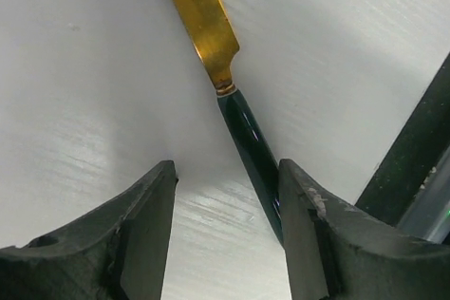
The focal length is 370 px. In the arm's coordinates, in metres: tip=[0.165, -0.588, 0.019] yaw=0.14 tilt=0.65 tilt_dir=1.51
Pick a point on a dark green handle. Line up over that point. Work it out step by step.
Dark green handle: at (256, 157)
Spot straight below the gripper: (223, 164)
Offset right in the picture ≈ 0.013 m
Offset up in the picture ≈ 0.004 m
Picture right, in the arm's axes = (cos(yaw), sin(yaw)) = (cos(0.14), sin(0.14)) = (0.990, 0.140)
Picture up, in the arm's axes = (-sin(yaw), cos(yaw)) = (-0.140, 0.990)
Move = offset right × picture right + offset up × picture up = 0.013 × (0.990, 0.140) + 0.004 × (-0.140, 0.990) = (0.012, 0.006) m
New position = tip + move = (0.165, -0.588) + (0.012, 0.006) = (0.177, -0.582) m
Length of the move = √(0.012² + 0.006²) = 0.013 m
Lined up to begin with (within 0.02 m)? 0.013 < 0.02, so yes
